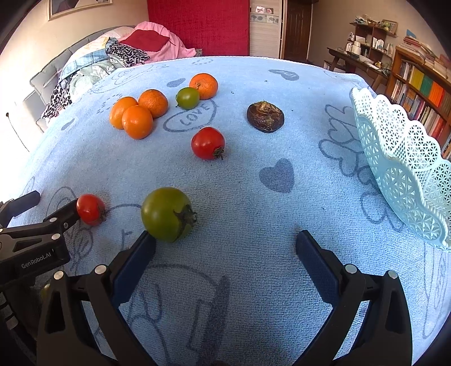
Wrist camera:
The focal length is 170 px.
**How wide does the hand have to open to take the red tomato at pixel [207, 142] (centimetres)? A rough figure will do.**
Around 3cm across.

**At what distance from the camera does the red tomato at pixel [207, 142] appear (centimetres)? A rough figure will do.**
Close to 14cm.

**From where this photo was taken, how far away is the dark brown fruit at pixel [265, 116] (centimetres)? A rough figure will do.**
Depth: 16cm.

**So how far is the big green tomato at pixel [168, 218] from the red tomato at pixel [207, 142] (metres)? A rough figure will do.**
Best guess: 0.07m.

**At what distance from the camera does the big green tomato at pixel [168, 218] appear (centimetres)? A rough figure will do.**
Somewhere near 9cm.

